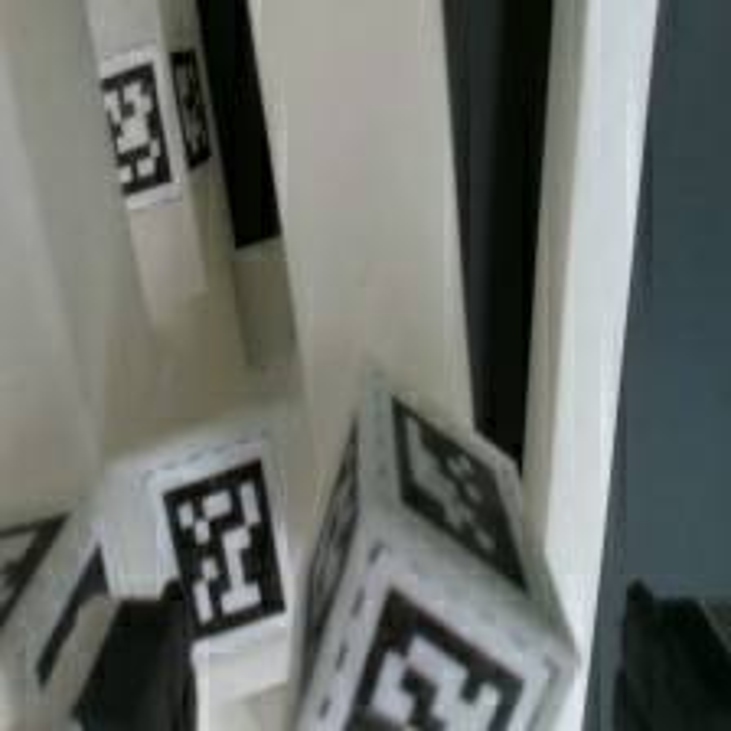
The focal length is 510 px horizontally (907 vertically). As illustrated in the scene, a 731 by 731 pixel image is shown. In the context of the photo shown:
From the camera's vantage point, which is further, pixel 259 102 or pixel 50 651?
pixel 259 102

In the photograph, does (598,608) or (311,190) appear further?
(598,608)

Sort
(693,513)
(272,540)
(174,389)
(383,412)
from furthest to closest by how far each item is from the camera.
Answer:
(693,513)
(174,389)
(272,540)
(383,412)

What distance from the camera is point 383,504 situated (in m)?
0.067

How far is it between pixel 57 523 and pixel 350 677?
5.9 centimetres

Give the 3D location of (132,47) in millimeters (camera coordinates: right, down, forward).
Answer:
(-67, -49, 146)

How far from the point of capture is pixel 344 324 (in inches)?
3.71

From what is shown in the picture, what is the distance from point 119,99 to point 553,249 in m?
0.132

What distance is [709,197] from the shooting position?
0.187 metres

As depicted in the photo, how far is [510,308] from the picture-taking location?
193mm

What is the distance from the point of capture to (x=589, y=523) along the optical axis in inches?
6.92

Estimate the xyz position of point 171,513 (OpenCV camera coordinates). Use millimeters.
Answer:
(-38, 17, 100)

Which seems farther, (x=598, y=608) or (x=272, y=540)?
(x=598, y=608)

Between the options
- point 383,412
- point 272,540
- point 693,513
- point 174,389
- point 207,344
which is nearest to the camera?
point 383,412

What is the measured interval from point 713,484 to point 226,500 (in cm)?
20.0

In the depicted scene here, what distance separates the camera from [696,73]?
17.9 centimetres

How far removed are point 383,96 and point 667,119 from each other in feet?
0.460

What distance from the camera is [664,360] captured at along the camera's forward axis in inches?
7.82

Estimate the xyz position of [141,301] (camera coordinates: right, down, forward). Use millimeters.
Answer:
(-52, -7, 117)

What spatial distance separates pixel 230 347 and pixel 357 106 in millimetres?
104

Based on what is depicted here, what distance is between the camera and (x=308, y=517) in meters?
0.101

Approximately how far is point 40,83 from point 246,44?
3.73 inches

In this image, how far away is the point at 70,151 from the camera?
9.6 centimetres
